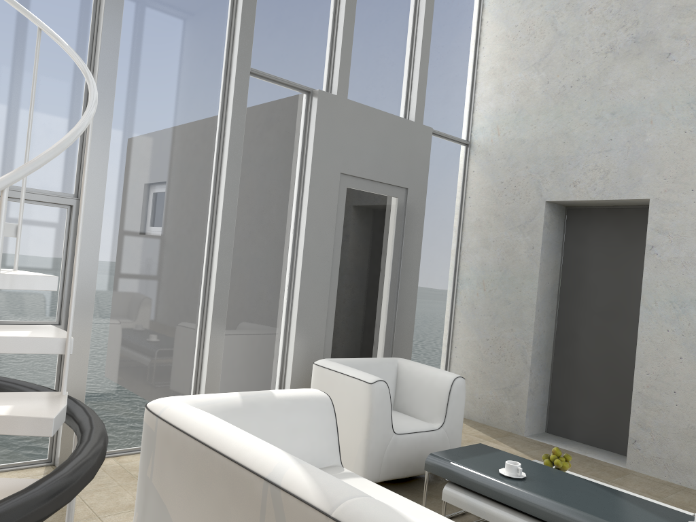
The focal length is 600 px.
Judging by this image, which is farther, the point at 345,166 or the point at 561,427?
the point at 561,427

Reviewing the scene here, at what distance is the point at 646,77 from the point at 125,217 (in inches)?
161

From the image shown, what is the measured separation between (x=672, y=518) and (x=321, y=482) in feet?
5.89

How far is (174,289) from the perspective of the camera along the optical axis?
4.10 m

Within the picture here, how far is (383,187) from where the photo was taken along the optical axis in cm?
520

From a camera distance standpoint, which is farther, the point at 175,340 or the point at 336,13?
the point at 336,13

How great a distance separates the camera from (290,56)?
4.62 meters

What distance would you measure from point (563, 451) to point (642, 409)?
74 centimetres

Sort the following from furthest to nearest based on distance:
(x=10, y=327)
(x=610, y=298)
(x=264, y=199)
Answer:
(x=610, y=298) > (x=264, y=199) > (x=10, y=327)

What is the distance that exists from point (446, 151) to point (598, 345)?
2.26m

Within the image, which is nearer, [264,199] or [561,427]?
[264,199]

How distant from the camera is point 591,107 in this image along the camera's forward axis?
16.8ft

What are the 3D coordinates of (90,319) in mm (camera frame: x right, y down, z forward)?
(-1554, 350, 3631)

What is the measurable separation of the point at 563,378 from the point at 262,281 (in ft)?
9.55

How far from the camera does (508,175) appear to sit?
5686mm

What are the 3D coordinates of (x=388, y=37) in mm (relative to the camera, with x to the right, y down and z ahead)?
(354, -1956, 5279)

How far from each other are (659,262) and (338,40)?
304 centimetres

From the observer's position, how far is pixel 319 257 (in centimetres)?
476

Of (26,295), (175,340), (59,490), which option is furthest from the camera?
(175,340)

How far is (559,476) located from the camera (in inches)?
121

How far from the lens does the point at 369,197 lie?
202 inches

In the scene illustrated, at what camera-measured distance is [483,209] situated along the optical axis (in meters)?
5.87

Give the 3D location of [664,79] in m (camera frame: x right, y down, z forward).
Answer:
(2.46, -1.41, 4.68)
